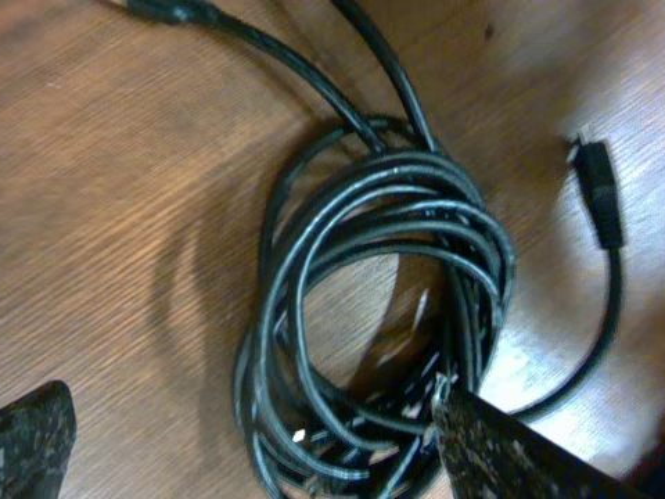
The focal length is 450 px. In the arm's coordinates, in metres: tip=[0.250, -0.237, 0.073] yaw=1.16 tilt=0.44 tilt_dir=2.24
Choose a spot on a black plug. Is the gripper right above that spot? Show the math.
Black plug: pixel (590, 157)
Where the gripper would land: (219, 323)
Gap right in the image ≈ 0.151 m
Gap up in the image ≈ 0.067 m
Image right, in the arm's axes = (cos(yaw), sin(yaw)) = (cos(1.16), sin(1.16)) = (0.399, 0.917)
Image up, in the arm's axes = (-sin(yaw), cos(yaw)) = (-0.917, 0.399)
Move = gap right × image right + gap up × image up = 0.151 × (0.399, 0.917) + 0.067 × (-0.917, 0.399) = (-0.001, 0.165) m
Goal = tip + move = (0.250, -0.237) + (-0.001, 0.165) = (0.249, -0.072) m
Length of the move = √((-0.001)² + 0.165²) = 0.165 m
Lined up (within 0.02 m)? 0.165 ≥ 0.02, so no
